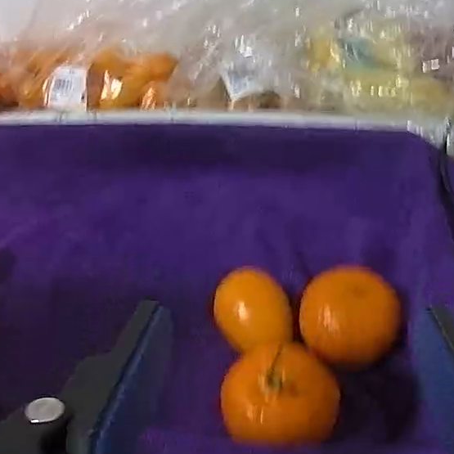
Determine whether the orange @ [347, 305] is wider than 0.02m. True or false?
true
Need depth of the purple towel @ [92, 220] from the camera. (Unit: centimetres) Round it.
29cm
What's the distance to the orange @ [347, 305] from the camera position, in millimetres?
197mm
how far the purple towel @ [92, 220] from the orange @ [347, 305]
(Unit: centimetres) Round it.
18cm
